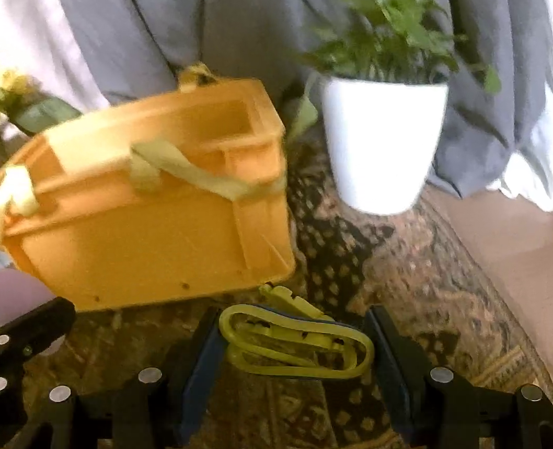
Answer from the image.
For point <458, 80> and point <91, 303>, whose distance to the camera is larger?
Point <458, 80>
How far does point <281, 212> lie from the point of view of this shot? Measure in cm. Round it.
28 cm
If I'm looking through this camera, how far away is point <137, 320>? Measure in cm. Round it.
27 cm
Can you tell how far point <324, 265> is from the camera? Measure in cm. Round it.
30 cm
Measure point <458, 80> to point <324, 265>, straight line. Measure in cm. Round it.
29 cm
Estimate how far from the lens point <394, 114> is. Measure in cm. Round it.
27 cm
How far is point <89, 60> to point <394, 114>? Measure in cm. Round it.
47 cm
